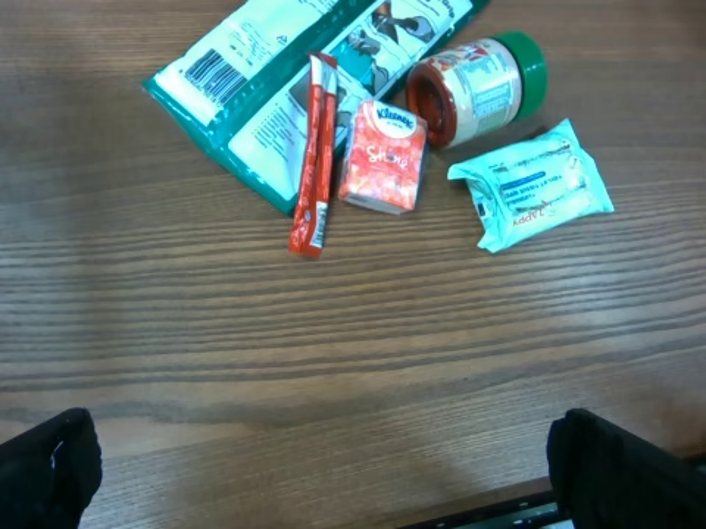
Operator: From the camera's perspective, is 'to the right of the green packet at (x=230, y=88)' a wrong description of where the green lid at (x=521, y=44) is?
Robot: no
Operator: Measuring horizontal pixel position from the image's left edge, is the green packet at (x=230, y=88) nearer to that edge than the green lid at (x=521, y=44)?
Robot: yes
